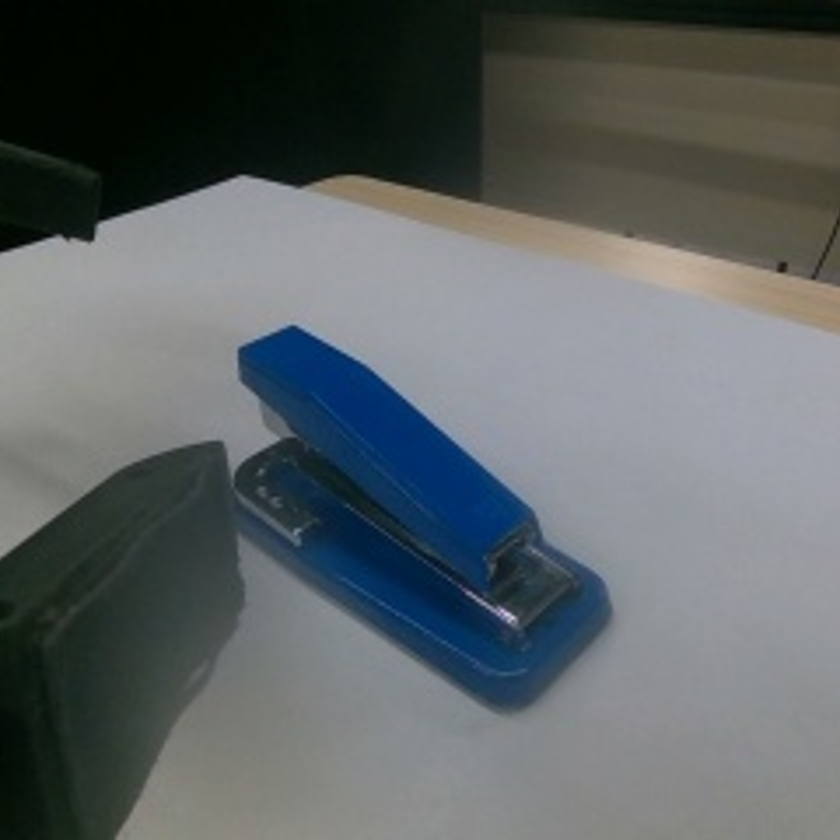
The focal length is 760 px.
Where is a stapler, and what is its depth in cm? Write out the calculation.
Position in the image: (376, 505)
Opposite edges: (335, 596), (456, 445)
Size in the image = √((456 − 335)² + (596 − 445)²) = 193 px
Real size ≈ 5.8 cm
Distance from the camera = focal length × real size ÷ size in the image = 760 × 5.8 ÷ 193 = 22.8 cm
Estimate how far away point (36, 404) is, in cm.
33.1
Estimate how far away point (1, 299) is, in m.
0.425
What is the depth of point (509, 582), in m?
0.211
